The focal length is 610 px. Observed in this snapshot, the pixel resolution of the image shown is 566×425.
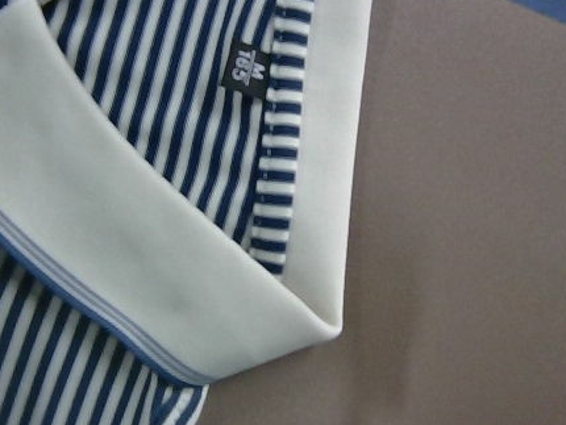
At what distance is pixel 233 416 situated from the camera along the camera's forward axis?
18.1 cm

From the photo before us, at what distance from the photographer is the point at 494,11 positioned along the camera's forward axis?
20.3 cm

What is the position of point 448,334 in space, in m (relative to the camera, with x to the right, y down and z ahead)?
(0.054, 0.040, 0.197)

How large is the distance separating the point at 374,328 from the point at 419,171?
2.05 inches

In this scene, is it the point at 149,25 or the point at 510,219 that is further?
the point at 510,219

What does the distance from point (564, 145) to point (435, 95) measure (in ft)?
0.17

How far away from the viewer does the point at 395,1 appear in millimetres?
194

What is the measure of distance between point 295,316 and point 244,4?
0.302ft

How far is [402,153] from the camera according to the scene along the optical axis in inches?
7.65

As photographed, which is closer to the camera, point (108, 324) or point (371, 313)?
point (108, 324)

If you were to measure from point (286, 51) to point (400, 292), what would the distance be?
0.08m

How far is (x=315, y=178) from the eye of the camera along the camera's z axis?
18.1 cm

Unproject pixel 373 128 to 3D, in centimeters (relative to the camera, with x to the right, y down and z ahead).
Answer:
(2.9, -2.7, 19.2)

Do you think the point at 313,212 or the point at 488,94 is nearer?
the point at 313,212

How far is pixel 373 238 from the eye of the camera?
7.55 inches

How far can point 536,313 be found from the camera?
205mm

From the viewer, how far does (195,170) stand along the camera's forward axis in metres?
0.18

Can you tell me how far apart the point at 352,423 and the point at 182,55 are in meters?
0.12

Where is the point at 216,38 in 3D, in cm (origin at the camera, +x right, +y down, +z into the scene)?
(-1.9, -5.1, 17.7)

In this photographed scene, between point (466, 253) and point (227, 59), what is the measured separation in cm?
9.9

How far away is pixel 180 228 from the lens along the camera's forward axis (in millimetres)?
169
